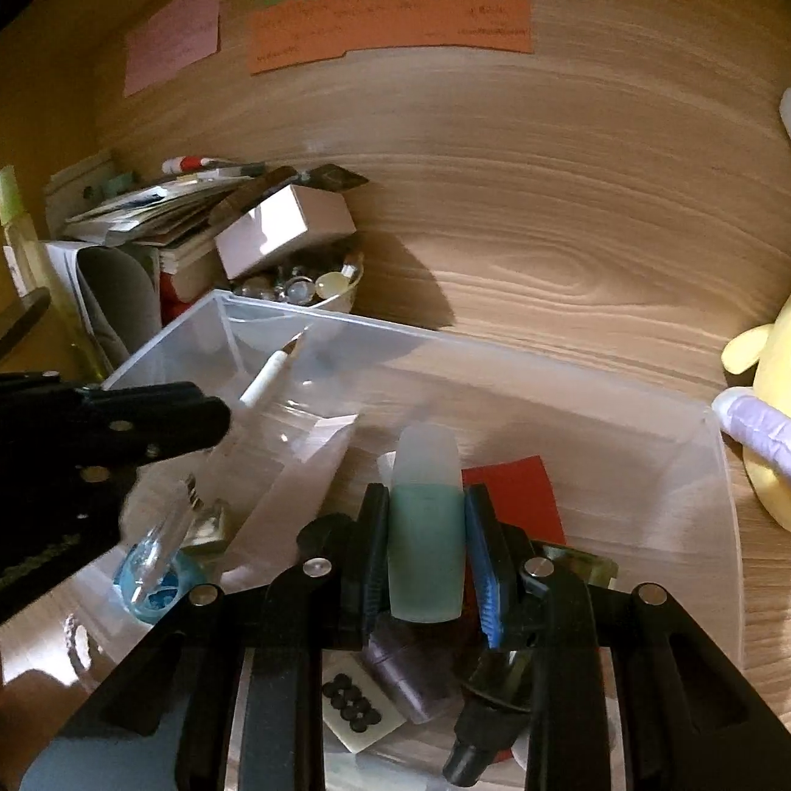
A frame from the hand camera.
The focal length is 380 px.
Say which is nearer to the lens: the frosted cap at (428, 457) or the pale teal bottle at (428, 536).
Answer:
the pale teal bottle
